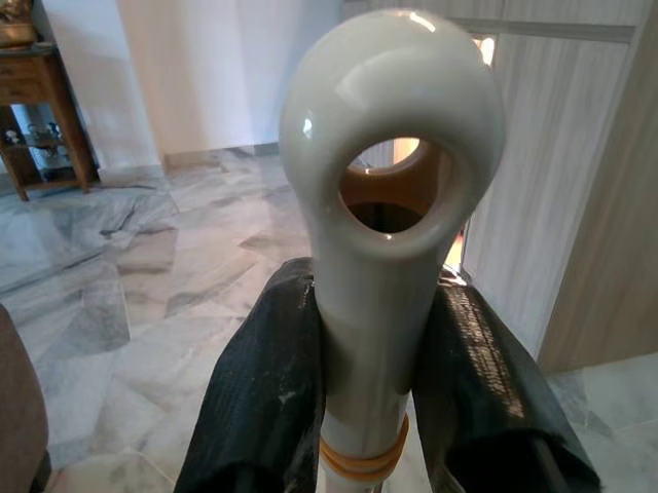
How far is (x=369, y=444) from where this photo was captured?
0.310 ft

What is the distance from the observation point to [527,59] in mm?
882

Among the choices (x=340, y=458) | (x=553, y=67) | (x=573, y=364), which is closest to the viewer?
(x=340, y=458)

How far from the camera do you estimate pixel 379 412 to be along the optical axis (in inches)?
3.39

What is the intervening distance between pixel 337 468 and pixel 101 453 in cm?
101.6

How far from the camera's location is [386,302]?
0.065 m

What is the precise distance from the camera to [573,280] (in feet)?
2.827

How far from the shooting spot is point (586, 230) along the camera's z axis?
808 mm

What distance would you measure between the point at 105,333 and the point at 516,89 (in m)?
1.267

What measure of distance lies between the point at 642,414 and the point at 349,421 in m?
1.128

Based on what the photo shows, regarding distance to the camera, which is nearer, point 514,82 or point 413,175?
point 413,175

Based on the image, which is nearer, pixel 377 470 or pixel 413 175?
pixel 413 175

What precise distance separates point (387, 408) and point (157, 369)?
114.1 centimetres

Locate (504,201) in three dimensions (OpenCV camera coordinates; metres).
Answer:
(0.427, -0.109, 1.030)

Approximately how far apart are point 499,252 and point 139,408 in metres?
0.969

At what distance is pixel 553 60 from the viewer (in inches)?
32.14

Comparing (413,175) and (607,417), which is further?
(607,417)

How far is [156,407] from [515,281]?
36.15 inches

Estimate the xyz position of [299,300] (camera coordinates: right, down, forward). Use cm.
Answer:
(-0.5, 0.9, 7.2)

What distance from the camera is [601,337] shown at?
980mm

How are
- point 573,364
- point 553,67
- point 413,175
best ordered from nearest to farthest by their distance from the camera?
point 413,175 < point 553,67 < point 573,364

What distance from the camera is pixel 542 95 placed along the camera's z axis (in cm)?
85.7

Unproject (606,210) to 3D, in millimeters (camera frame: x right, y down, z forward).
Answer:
(521, -68, 787)
